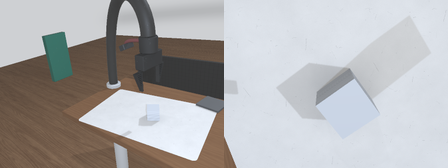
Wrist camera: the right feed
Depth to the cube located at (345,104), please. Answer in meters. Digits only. 0.271
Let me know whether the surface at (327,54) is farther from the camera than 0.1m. yes
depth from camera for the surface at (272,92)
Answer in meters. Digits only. 0.318
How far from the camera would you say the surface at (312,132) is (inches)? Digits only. 13.2
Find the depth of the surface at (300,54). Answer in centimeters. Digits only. 30.6
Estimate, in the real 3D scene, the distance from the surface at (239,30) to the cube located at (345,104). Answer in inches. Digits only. 6.2
